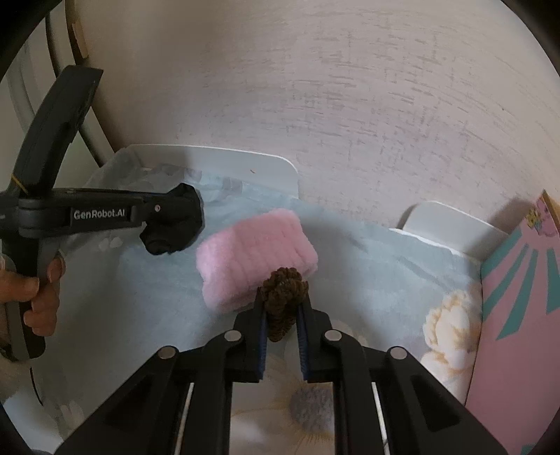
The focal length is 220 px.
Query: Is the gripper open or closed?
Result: The gripper at the bottom looks nearly closed, with its fingertips close around the small brown bundle.
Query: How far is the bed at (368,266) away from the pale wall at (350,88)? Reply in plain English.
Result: A straight line from the bed at (368,266) to the pale wall at (350,88) would be 13.8 cm long.
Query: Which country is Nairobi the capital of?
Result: Kenya
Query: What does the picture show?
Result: A black gripper is over a blue floral surface with a folded pink cloth and a small brown bundle, while a hand at the left holds a black tool labelled Manfrotto near a dark bundle.
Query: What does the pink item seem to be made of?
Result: Soft, fluffy fabric
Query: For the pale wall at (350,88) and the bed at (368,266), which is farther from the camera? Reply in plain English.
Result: For the pale wall at (350,88) versus the bed at (368,266), the deeper object is the bed.
